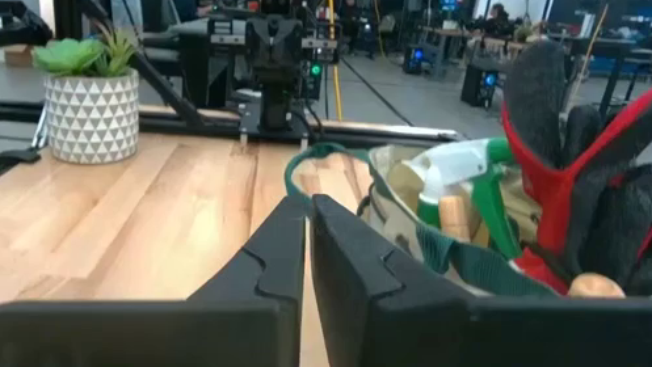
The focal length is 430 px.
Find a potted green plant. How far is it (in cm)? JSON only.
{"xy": [91, 79], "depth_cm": 57.1}
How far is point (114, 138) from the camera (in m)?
0.611
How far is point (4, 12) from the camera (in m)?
0.875
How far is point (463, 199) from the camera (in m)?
0.275
